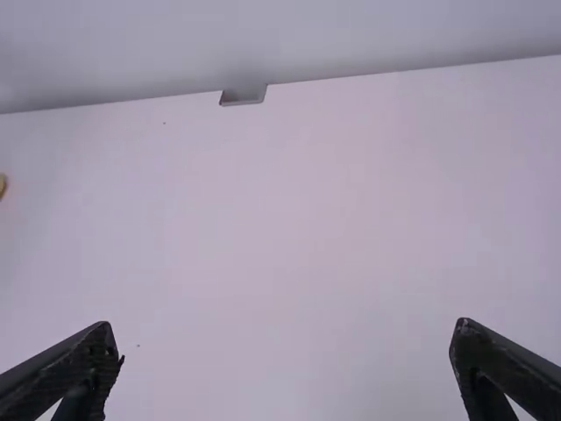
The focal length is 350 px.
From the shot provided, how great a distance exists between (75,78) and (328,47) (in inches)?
15.70

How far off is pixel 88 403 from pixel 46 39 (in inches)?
22.42

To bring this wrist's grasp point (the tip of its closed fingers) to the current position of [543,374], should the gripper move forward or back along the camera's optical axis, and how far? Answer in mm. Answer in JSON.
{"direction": "back", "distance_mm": 32}

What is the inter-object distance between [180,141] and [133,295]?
20.3cm

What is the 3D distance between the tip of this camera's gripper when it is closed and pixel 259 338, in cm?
22.2

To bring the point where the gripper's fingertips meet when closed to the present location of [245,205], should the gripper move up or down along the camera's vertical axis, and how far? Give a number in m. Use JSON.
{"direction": "up", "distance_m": 0.045}

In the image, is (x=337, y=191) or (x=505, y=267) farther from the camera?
(x=337, y=191)

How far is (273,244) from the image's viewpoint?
343 mm

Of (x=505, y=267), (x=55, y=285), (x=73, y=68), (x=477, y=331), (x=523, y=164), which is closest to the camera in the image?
(x=477, y=331)

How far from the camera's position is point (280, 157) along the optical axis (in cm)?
39.2

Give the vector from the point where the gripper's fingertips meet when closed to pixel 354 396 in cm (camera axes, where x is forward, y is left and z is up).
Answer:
(16.7, -5.5, -10.5)

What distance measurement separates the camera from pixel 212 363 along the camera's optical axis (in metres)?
0.304

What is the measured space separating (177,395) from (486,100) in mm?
415

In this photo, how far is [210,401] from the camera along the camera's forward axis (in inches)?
11.38

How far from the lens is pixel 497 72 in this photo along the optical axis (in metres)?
0.367

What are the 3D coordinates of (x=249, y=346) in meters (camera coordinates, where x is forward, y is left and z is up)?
(0.302, 0.028, -0.116)

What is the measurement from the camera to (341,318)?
11.49 inches

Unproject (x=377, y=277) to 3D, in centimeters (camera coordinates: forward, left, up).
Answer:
(29.9, -8.3, -5.5)

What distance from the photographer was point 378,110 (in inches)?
15.19

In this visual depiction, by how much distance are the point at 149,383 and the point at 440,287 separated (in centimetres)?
27.0

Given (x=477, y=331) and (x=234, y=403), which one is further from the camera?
(x=234, y=403)

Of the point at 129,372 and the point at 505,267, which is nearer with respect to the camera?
the point at 505,267

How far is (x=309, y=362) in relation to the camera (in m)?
0.282

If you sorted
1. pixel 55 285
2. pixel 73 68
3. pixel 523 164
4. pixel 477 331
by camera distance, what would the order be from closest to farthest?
pixel 477 331, pixel 523 164, pixel 55 285, pixel 73 68

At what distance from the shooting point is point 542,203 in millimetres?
290

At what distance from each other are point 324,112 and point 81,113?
0.399 meters

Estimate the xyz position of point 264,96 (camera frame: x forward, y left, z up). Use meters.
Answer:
(0.448, 0.023, 0.154)
